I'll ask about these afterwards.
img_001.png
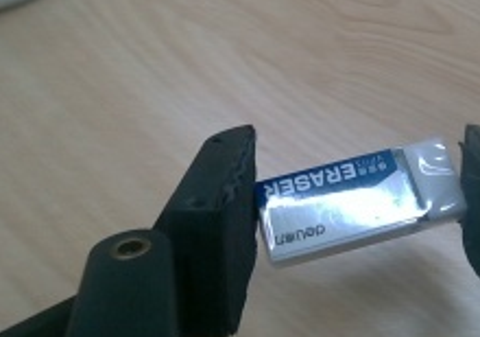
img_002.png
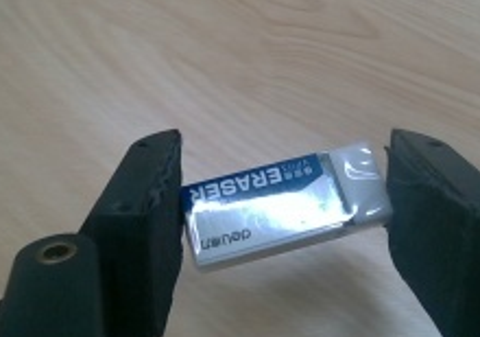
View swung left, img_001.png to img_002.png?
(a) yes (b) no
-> b
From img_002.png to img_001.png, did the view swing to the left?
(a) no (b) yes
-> b
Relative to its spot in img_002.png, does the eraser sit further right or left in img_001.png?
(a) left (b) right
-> b
